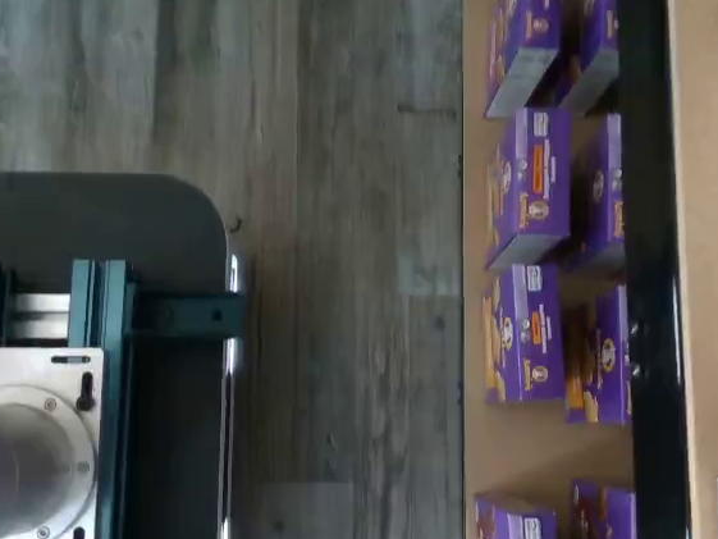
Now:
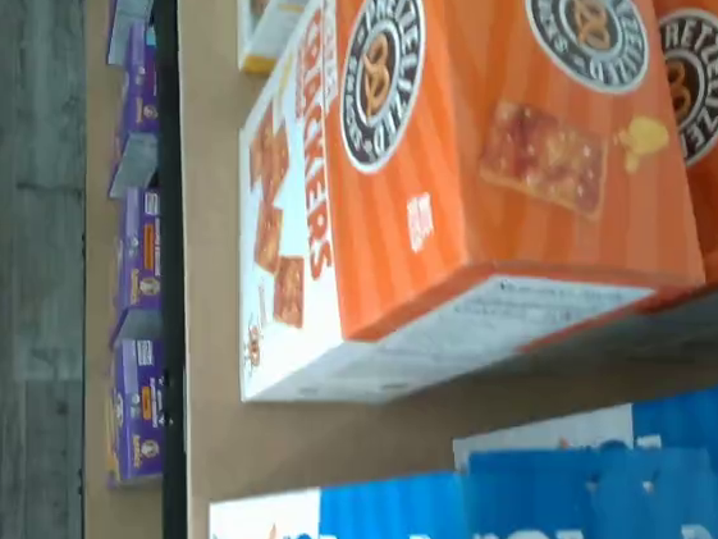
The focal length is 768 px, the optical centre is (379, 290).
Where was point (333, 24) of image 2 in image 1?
out of view
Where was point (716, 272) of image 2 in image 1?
out of view
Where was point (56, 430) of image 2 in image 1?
[435, 342]
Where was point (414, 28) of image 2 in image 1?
out of view
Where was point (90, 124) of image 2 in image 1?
[467, 42]
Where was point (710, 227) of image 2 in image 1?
out of view
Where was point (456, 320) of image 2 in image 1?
out of view
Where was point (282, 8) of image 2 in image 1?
out of view
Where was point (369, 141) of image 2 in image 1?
out of view
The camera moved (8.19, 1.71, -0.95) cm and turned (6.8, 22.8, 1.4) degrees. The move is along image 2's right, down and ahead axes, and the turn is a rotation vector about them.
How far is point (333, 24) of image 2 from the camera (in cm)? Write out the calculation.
Same point in image 1: out of view, so can't triangulate
Depth: about 26.3 cm
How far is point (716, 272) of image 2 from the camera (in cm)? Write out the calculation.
Same point in image 1: out of view, so can't triangulate
Depth: about 25.8 cm
